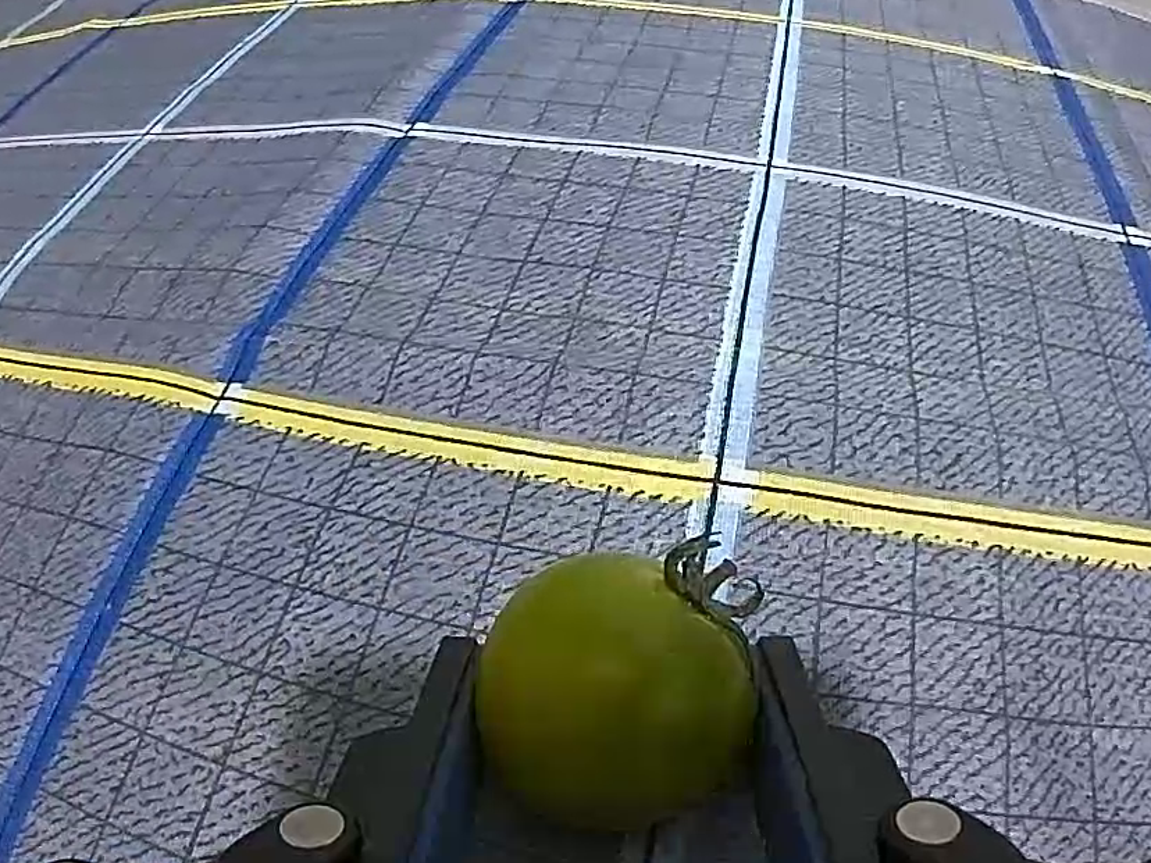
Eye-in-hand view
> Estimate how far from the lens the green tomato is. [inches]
3.8
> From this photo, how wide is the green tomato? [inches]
1.4
